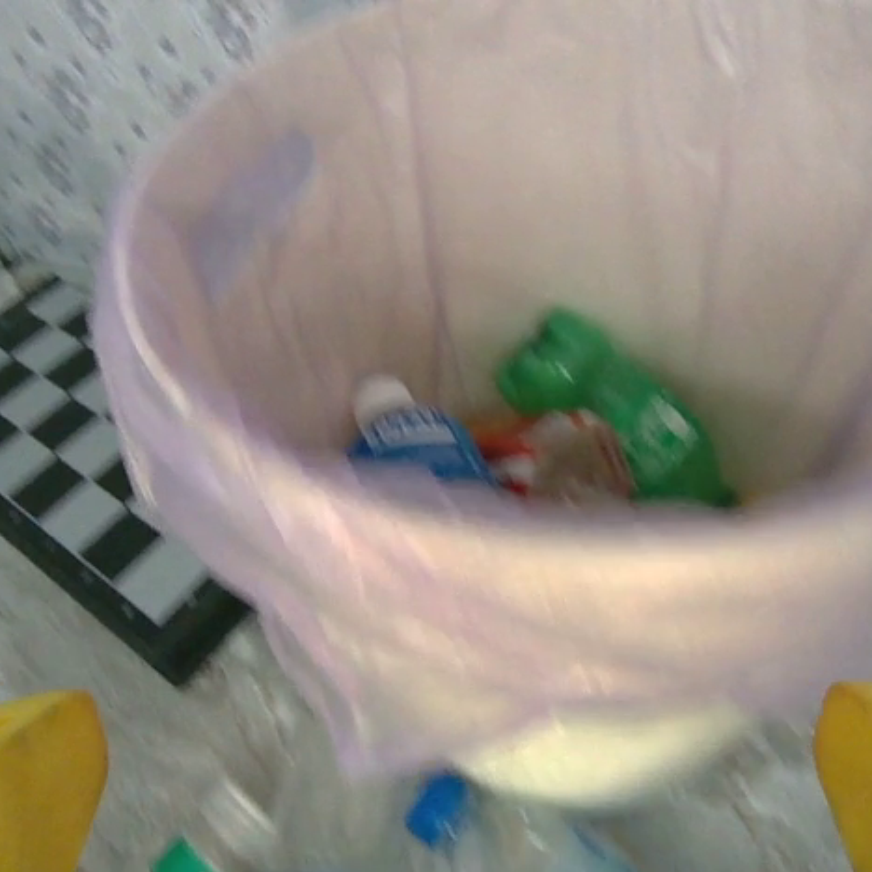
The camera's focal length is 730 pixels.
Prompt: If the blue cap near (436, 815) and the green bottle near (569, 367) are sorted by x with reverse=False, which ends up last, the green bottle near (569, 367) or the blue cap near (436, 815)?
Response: the green bottle

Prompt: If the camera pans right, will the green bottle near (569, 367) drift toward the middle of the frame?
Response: yes

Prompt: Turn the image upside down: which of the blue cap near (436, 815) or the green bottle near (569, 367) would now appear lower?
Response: the green bottle

